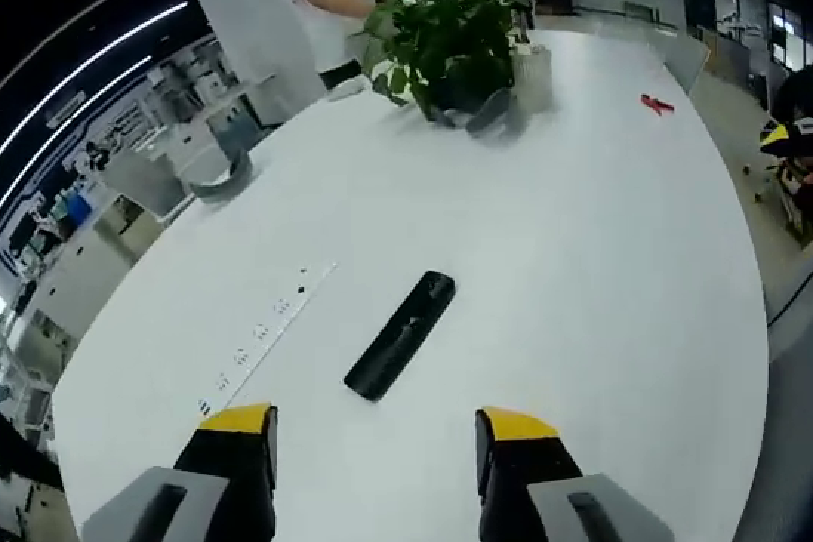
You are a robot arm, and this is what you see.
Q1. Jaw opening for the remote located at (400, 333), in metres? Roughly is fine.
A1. 0.04

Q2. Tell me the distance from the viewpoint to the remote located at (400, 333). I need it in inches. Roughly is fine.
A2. 12

